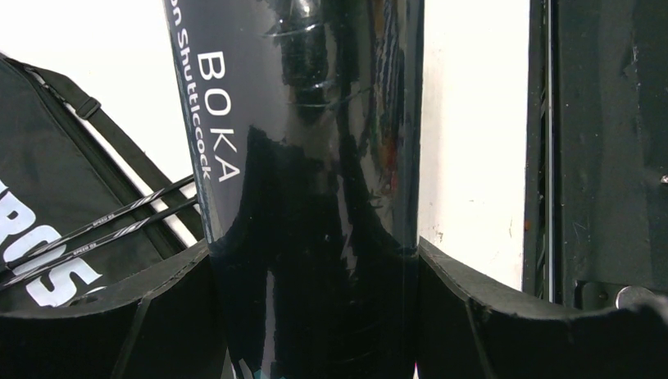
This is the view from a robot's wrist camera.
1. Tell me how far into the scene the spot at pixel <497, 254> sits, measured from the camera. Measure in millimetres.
It's about 278 millimeters away.
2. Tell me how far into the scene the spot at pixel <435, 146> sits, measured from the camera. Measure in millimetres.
It's about 312 millimeters away.
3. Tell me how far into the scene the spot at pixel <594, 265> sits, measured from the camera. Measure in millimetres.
It's about 267 millimeters away.
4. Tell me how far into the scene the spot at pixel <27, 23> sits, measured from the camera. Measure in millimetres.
It's about 408 millimeters away.
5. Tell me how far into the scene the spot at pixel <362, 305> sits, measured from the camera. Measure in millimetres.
It's about 98 millimeters away.
